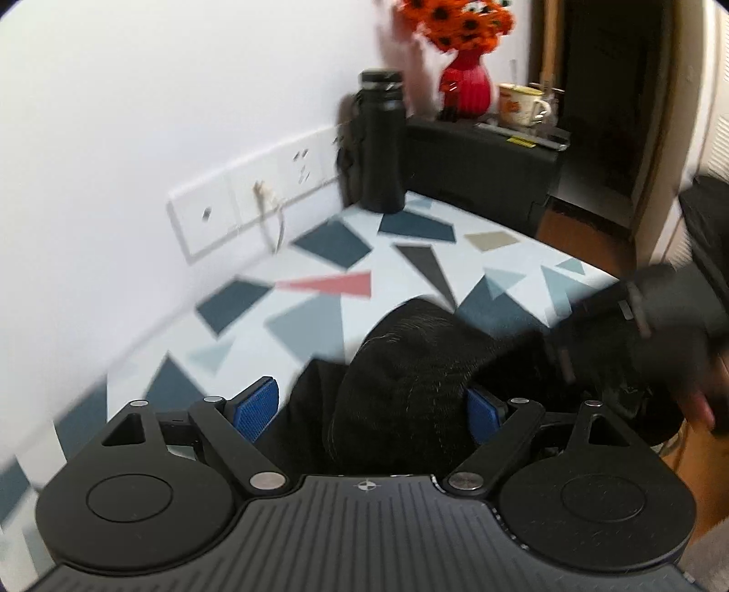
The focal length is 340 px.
### What depth would a depth sensor at the camera report for the spot at pixel (419, 204)?
0.546 m

### Distance of the patterned table at (319, 318) from the lens?
0.371 m

### What's the distance to the socket panel at (255, 205) from the camera position?
0.410 m

### Any mug in view?
yes

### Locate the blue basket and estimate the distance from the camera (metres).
I don't see any blue basket in this image.

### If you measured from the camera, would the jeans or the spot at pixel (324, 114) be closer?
I can't find the jeans in this picture.

### What's the depth to the red vase?
0.492 m

